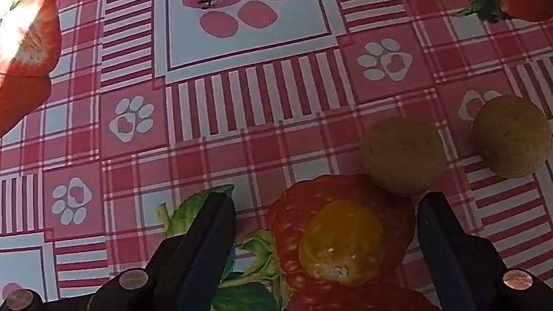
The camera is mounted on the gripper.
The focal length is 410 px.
If a person described the yellow tomato seen at (341, 244) as being to the left of the rough tan round fruit seen at (509, 132) here, did they get it right? Return JSON. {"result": "yes"}
Wedging a spacer between the rough tan round fruit seen at (509, 132) and the yellow tomato seen at (341, 244), should it be placed just left or right of the yellow tomato seen at (341, 244) in the image? Return JSON. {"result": "right"}
